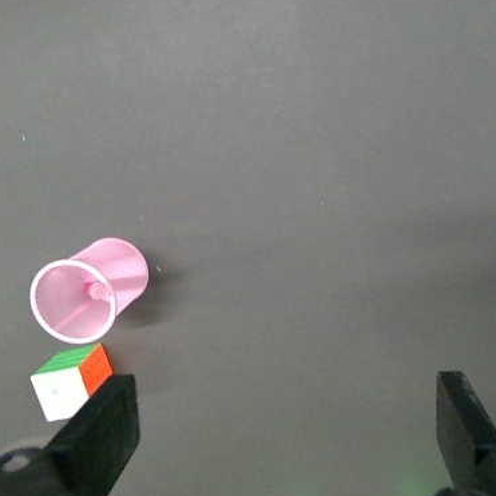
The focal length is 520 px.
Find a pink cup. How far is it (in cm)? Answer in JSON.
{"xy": [78, 294], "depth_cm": 57.3}
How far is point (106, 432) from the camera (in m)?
0.13
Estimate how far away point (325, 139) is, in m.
0.56
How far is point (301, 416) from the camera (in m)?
0.64
